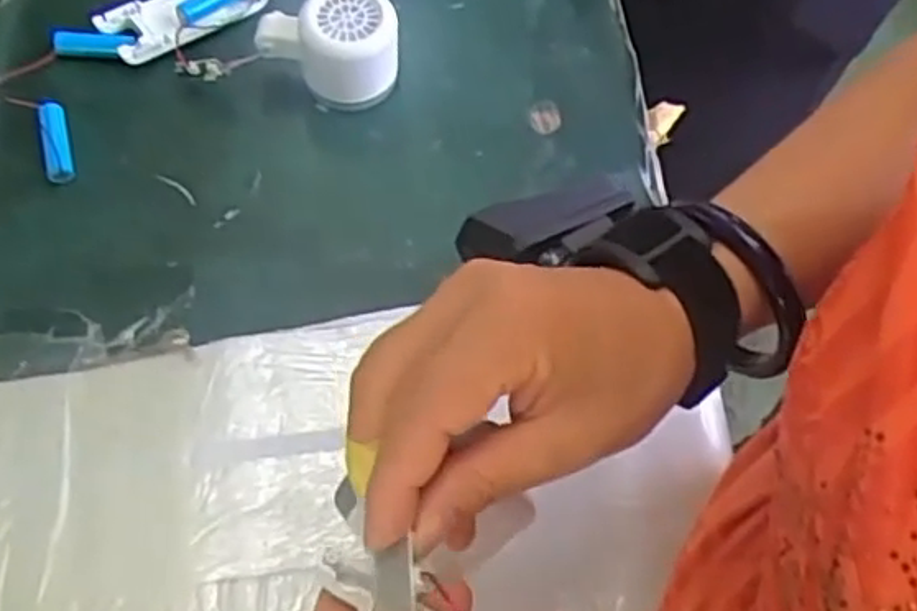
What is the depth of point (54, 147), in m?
0.543
